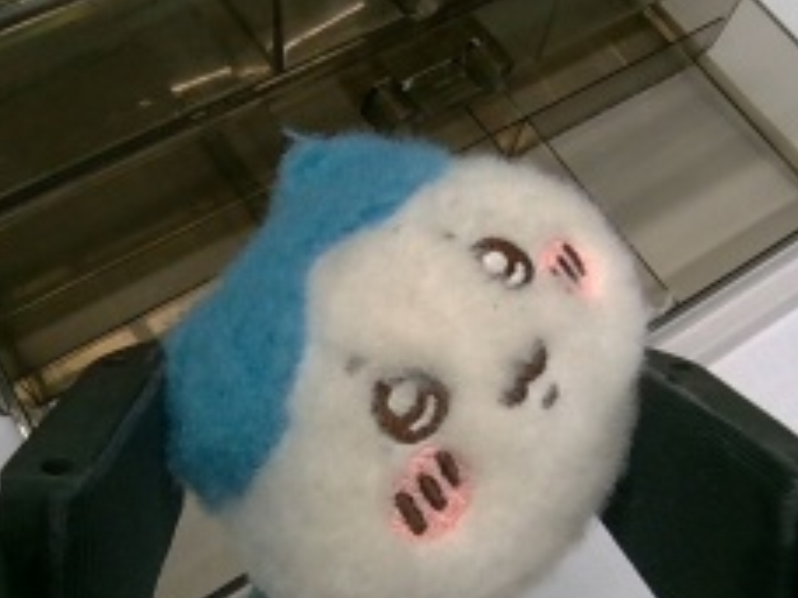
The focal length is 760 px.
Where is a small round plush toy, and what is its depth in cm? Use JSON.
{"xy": [407, 347], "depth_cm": 7.1}
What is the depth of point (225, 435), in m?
0.073
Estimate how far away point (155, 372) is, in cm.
8.4
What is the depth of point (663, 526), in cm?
8.3
